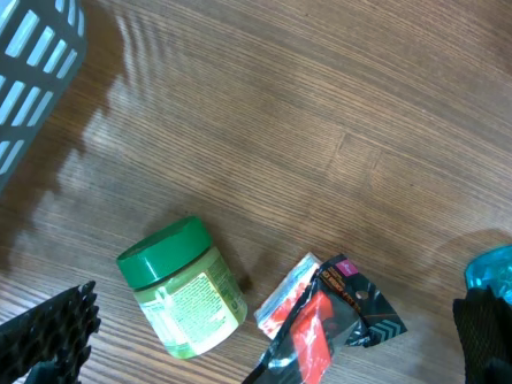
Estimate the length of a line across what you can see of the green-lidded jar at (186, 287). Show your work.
Physical size ≈ 6.2 cm
Edges: (144, 312), (225, 266)
Size in the image = √((225 − 144)² + (312 − 266)²) = 93 px
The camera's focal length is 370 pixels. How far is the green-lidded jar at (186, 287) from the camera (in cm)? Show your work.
Distance from the camera = focal length × physical size / size in the image = 370 × 6.2 / 93 = 24.7 cm
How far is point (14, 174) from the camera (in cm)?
28.5
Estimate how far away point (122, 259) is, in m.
0.252
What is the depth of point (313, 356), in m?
0.271
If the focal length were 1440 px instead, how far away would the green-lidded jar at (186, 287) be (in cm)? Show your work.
Distance from the camera = focal length × physical size / size in the image = 1440 × 6.2 / 93 = 96.0 cm
